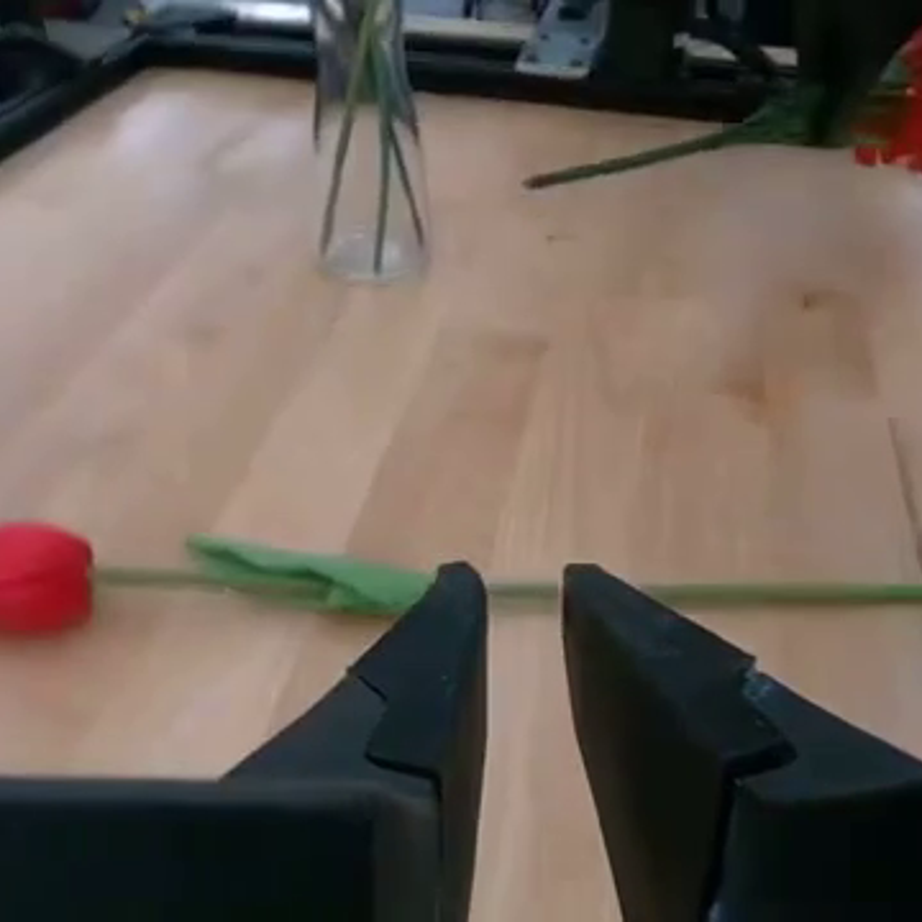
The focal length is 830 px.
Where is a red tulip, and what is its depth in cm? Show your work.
Location: (6, 574)
Endpoints: (7, 526), (7, 631)
Size in pixels = 631 − 526 = 105 px
True size ≈ 3.1 cm
Depth = focal length × true size / size in pixels = 830 × 3.1 / 105 = 24.5 cm
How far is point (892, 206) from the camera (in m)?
0.48
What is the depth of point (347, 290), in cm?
40.3
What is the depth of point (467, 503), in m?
0.30
